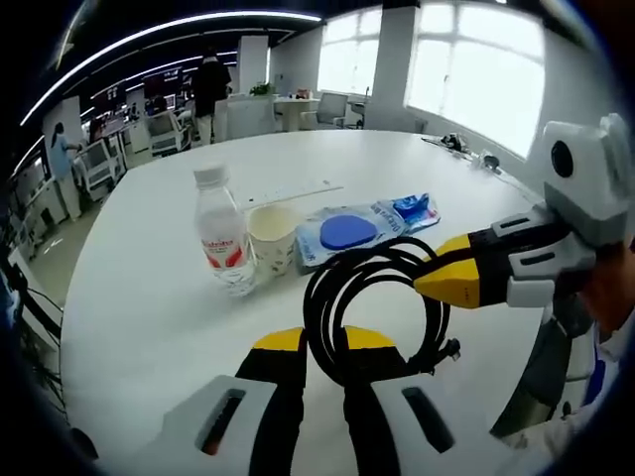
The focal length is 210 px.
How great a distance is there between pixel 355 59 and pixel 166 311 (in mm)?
4042

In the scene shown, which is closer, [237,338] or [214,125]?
[237,338]

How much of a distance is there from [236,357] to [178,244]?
0.801ft

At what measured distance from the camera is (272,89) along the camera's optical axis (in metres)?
2.854

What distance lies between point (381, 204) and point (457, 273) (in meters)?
0.338

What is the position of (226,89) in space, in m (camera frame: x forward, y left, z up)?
(1.864, 1.170, 1.766)

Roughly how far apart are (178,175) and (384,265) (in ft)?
2.257

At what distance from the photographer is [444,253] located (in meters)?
0.131

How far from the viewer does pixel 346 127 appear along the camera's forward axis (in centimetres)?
273.7

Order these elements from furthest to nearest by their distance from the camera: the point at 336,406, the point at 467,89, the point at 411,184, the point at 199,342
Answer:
the point at 467,89
the point at 411,184
the point at 199,342
the point at 336,406

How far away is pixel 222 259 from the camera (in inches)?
8.22

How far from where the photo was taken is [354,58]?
2.613 metres

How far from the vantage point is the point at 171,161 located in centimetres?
64.3

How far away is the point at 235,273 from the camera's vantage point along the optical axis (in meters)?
0.230

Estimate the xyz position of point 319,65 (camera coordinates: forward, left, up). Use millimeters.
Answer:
(3394, 81, 3655)

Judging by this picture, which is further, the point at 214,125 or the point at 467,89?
the point at 467,89

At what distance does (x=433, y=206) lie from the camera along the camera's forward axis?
18.11 inches

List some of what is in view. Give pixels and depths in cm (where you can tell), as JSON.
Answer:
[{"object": "paper cup", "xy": [273, 237], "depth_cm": 24.7}, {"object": "white table", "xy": [149, 297], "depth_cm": 22.9}, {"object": "water bottle", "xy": [223, 243]}, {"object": "flat blue wipes pack", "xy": [357, 228], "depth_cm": 37.6}, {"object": "coiled black cable", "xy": [372, 307]}]
